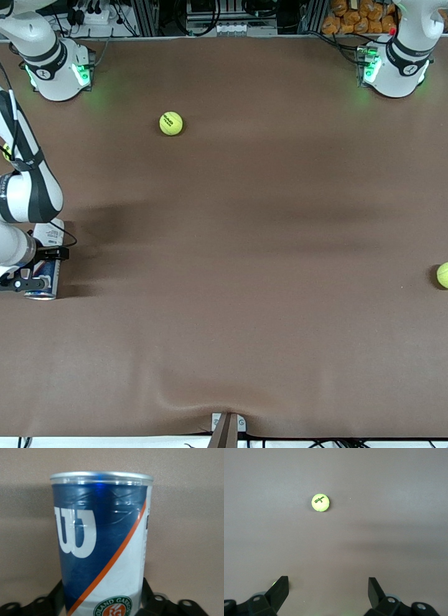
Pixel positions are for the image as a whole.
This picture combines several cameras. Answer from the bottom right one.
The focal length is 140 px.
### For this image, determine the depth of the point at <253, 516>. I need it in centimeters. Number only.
58.3

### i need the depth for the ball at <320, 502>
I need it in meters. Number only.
0.510

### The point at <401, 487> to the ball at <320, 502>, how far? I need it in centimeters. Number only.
34.3

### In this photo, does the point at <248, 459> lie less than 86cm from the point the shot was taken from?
yes

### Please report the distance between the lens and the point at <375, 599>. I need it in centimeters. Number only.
12.4

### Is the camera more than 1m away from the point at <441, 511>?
no

